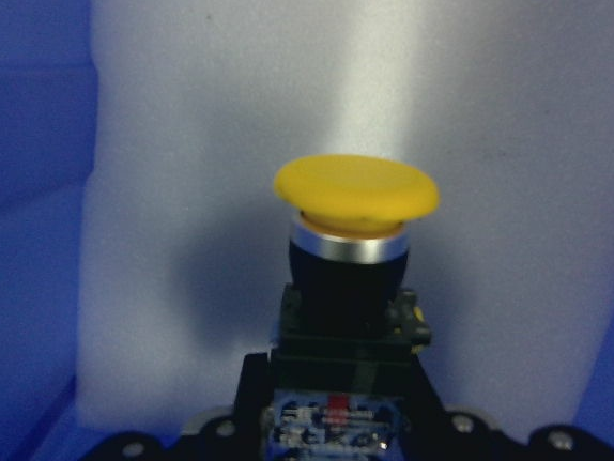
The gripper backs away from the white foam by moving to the left.
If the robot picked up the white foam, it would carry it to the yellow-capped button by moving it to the left in the frame.
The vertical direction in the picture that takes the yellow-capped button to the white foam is up.
